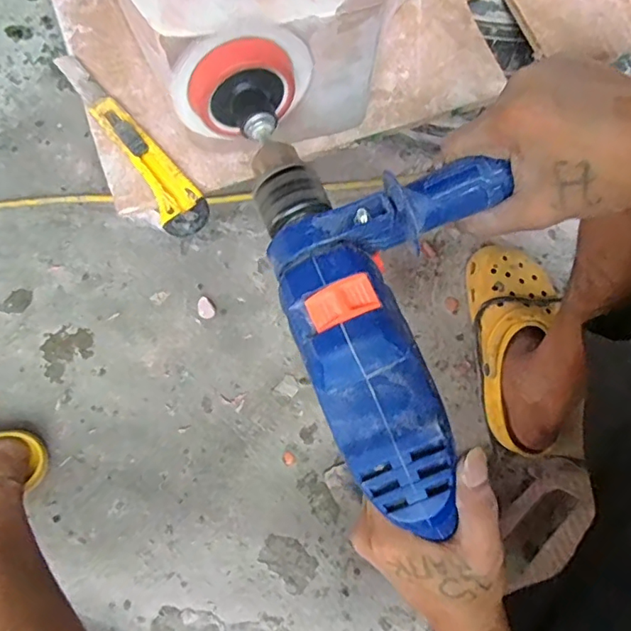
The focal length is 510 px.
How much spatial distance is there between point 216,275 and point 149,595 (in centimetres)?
40.5

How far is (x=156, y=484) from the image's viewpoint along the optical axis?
0.64m

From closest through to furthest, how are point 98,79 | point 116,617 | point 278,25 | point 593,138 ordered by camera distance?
1. point 593,138
2. point 278,25
3. point 98,79
4. point 116,617

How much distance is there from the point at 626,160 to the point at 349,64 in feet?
0.64

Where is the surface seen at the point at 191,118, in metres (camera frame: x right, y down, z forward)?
(-0.084, -0.133, 0.345)

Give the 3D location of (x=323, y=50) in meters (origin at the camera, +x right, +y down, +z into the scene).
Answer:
(0.005, -0.175, 0.339)

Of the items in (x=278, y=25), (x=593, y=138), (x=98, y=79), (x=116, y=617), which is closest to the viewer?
(x=593, y=138)

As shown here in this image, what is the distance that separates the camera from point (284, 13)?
31.1 centimetres

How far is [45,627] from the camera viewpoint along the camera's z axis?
0.43 metres

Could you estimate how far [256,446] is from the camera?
25.63 inches

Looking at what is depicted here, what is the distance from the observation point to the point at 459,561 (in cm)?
28.7

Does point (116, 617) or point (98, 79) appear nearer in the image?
point (98, 79)

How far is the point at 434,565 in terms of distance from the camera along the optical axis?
0.29m

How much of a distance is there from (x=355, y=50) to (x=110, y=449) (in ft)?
1.80

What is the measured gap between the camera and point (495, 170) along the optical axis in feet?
0.93

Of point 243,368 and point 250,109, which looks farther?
point 243,368

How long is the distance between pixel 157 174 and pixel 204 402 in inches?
13.02

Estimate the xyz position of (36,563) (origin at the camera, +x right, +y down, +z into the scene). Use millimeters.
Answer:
(-275, 245, 505)

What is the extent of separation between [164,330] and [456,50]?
1.546 ft

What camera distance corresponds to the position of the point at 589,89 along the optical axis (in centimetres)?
25.5

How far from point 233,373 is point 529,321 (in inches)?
14.53

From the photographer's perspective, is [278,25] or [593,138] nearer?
[593,138]

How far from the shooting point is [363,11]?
0.32m
